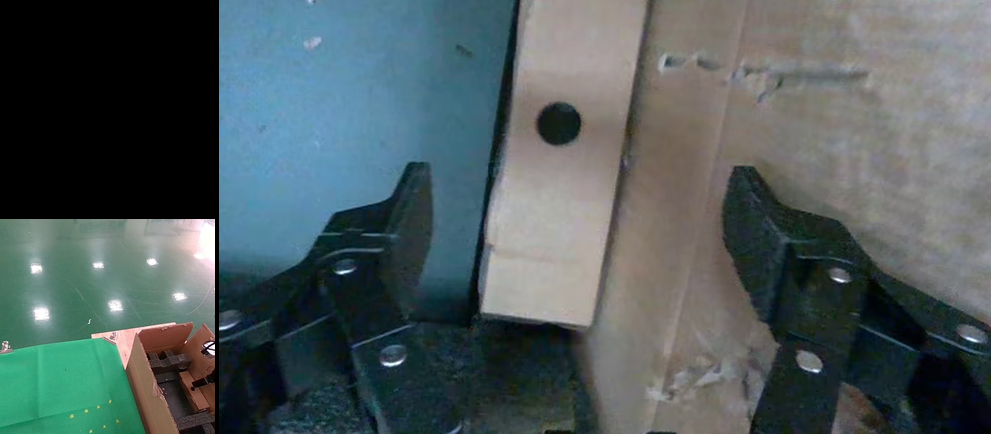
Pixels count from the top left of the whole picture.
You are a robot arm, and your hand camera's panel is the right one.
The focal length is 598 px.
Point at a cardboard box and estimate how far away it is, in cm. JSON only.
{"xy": [572, 170], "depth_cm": 24.9}
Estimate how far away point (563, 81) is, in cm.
24.0
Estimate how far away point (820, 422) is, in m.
0.078
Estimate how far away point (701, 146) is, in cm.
19.2
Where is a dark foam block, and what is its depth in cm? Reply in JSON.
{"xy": [319, 100], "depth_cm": 27.8}
